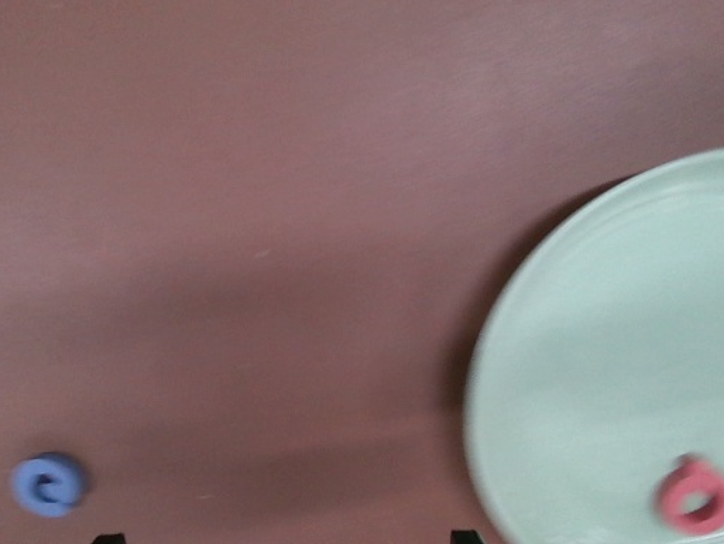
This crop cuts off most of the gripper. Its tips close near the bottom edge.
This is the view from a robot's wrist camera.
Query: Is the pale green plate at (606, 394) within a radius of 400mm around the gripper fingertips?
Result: Yes
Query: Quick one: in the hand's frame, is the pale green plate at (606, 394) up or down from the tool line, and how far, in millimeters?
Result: Up by 26mm
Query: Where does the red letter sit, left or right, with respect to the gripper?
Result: Right
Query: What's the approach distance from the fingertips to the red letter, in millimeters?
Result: Around 83mm
